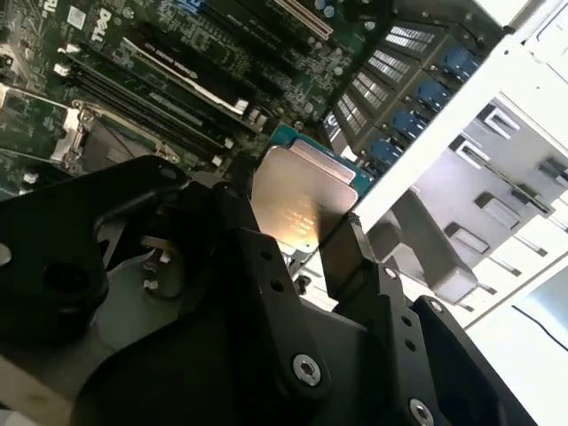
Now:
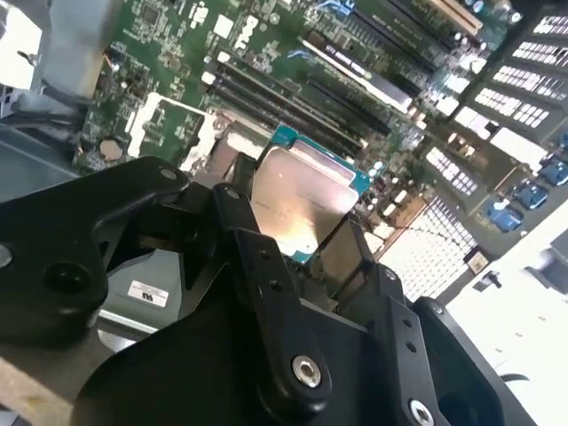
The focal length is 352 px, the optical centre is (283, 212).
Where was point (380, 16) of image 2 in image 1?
[235, 16]
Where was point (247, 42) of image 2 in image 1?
[103, 35]
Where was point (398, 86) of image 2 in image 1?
[263, 87]
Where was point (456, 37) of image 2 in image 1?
[310, 41]
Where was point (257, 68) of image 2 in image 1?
[118, 63]
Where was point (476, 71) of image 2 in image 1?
[339, 75]
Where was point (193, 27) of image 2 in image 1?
[44, 17]
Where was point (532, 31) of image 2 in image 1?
[384, 40]
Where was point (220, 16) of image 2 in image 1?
[71, 7]
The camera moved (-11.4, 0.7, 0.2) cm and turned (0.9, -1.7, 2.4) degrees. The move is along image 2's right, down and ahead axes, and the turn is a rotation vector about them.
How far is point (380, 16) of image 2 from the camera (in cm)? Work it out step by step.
In image 1: (235, 16)
Lens distortion: small
Corrected for the turn = (235, 16) rotated by (-0.9, 1.7, -2.4) degrees = (238, 26)
Disparity in x = 238 − 380 = -142 px
Pixels from centre = 238 − 283 = -45 px
Depth = (focal length × move right − pixels from centre × move ahead) ÷ disparity = (352 × (-11.4) − (-45) × 0.2) ÷ (-142) = (-4012.8 − (-9)) ÷ (-142) = -4003.8 ÷ (-142) = 28.2 cm
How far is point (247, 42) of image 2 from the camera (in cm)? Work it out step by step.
In image 1: (103, 35)
Lens distortion: small
Corrected for the turn = (103, 35) rotated by (-0.9, 1.7, -2.4) degrees = (110, 52)
Disparity in x = 110 − 247 = -137 px
Pixels from centre = 110 − 283 = -173 px
Depth = (focal length × move right − pixels from centre × move ahead) ÷ disparity = (352 × (-11.4) − (-173) × 0.2) ÷ (-137) = (-4012.8 − (-34.6)) ÷ (-137) = -3978.2 ÷ (-137) = 29.0 cm
